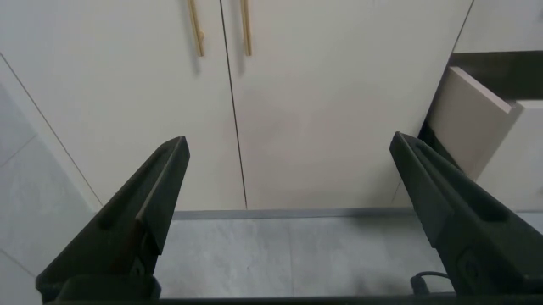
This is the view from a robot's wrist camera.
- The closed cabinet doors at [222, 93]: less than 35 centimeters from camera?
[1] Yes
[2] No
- [2] No
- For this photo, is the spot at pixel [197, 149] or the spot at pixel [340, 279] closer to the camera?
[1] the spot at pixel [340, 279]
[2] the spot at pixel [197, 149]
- [2] the spot at pixel [197, 149]
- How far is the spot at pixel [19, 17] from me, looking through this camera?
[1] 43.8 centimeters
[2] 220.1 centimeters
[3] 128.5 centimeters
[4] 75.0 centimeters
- [1] 43.8 centimeters
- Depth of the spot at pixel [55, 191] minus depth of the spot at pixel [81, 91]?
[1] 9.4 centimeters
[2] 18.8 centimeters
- [1] 9.4 centimeters
